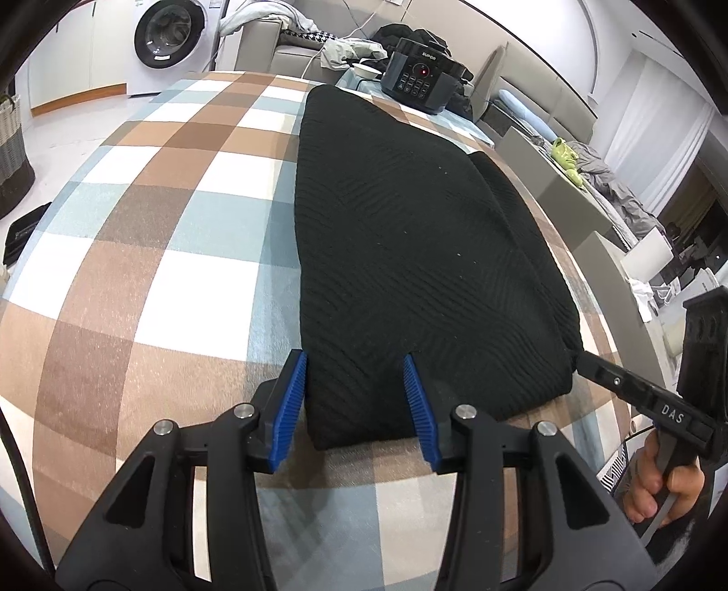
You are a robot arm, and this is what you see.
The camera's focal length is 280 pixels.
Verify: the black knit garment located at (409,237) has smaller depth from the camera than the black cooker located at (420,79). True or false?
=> True
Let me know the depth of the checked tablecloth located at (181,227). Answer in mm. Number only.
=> 177
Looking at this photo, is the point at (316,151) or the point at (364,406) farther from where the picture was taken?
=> point at (316,151)
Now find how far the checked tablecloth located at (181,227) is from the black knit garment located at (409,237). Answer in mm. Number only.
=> 173
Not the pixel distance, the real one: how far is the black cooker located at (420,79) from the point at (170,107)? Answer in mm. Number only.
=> 889
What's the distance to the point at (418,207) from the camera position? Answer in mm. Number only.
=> 231
